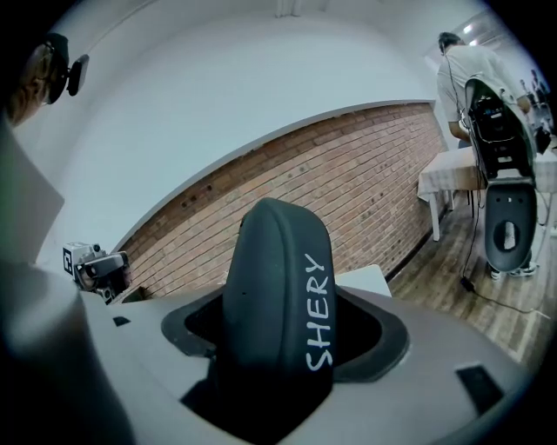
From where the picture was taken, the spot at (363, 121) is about 76.1 cm away.
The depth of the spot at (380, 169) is 81.5 cm.
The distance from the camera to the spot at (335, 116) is 73.7 cm.
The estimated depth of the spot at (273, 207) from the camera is 9.6 cm.
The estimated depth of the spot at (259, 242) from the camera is 8.1 cm.
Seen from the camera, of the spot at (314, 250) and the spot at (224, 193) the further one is the spot at (224, 193).
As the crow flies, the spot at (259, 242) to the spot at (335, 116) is 109.1 cm.
